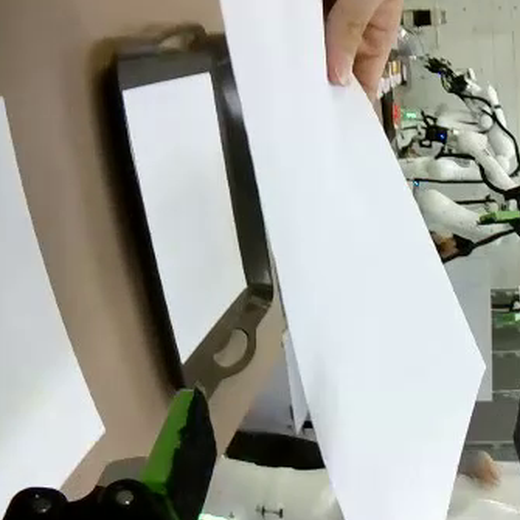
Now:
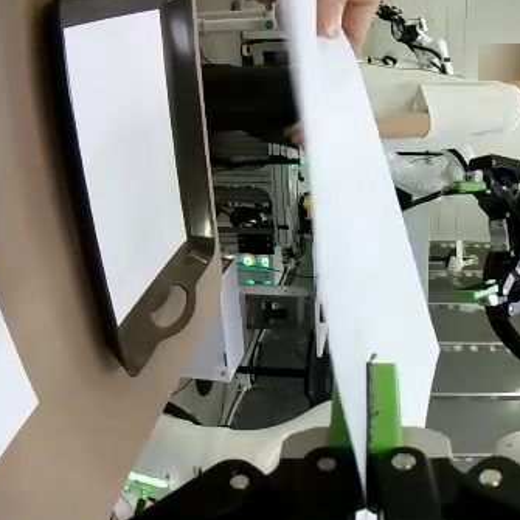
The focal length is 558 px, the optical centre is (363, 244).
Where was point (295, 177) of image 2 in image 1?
hidden
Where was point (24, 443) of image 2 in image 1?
[92, 467]
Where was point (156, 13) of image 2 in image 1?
[206, 75]
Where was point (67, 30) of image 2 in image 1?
[126, 92]
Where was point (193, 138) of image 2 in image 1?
[248, 191]
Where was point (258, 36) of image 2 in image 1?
hidden
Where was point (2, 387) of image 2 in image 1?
[72, 414]
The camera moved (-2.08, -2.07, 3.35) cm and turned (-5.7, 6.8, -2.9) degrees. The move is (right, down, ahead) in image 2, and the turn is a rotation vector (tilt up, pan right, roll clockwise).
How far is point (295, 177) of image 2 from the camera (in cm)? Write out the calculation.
Match in image 1: hidden, so can't triangulate
Depth by eye ≈ 233.9 cm
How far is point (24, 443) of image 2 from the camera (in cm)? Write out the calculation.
Match in image 1: (92, 467)
Lens distortion: too large to triangulate
Depth by eye ≈ 37.8 cm
